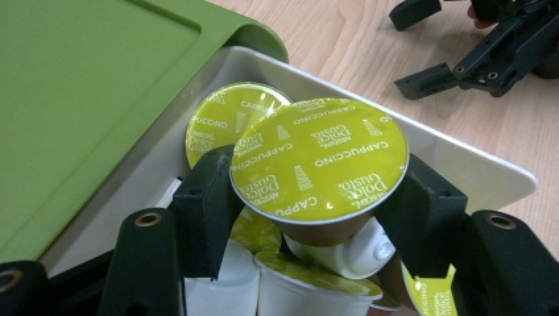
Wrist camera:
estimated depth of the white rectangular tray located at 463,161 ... 10.5 centimeters
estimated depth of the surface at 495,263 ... 5.6 centimeters
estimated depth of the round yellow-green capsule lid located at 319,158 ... 7.6 centimeters
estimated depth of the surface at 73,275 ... 6.4 centimeters
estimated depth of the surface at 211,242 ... 7.5 centimeters
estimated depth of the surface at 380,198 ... 6.9 centimeters
